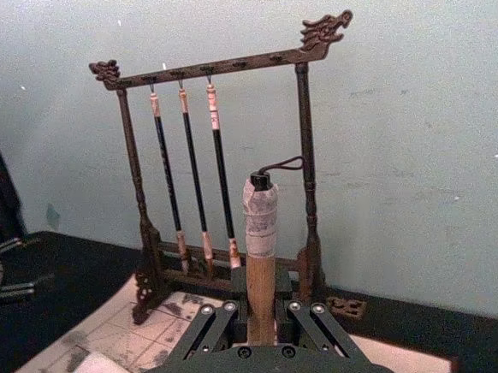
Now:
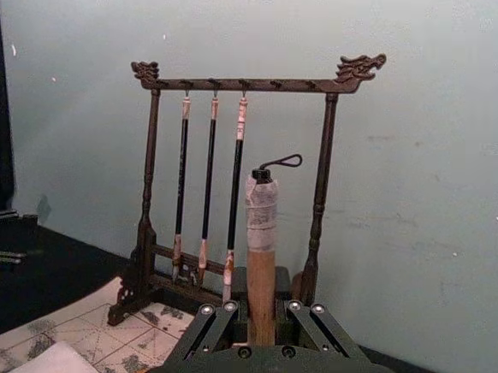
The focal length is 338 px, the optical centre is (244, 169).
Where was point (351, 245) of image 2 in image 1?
[352, 205]
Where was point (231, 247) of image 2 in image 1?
[232, 235]
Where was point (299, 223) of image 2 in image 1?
[297, 192]
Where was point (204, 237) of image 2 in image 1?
[204, 229]
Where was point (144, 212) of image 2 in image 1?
[142, 214]
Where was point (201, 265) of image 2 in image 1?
[207, 256]
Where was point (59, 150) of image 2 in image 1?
[50, 159]
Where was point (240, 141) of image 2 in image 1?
[217, 131]
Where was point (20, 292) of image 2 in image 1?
[47, 307]
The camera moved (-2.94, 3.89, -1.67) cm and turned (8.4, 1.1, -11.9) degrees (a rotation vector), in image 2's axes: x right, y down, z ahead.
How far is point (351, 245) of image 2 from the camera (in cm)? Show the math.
In image 1: (352, 205)
Lens distortion: small
With the camera's turn undone = (352, 205) rotated by (-8.4, -1.1, 11.9) degrees = (333, 277)
Parallax in y = 277 - 245 = 32 px
Pixels from centre = 277 - 169 = 108 px
Depth = (focal length × move down - pixels from centre × move ahead) / parallax = (338 × 3.89 - 108 × (-1.67)) / 32 = (1314.82 - (-180.36)) / 32 = 1495.18 / 32 = 46.7 cm
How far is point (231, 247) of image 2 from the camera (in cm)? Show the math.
In image 1: (232, 235)
Lens distortion: small
With the camera's turn undone = (232, 235) rotated by (-8.4, -1.1, 11.9) degrees = (206, 283)
Parallax in y = 283 - 247 = 36 px
Pixels from centre = 283 - 169 = 114 px
Depth = (focal length × move down - pixels from centre × move ahead) / parallax = (338 × 3.89 - 114 × (-1.67)) / 36 = (1314.82 - (-190.38)) / 36 = 1505.2 / 36 = 41.8 cm
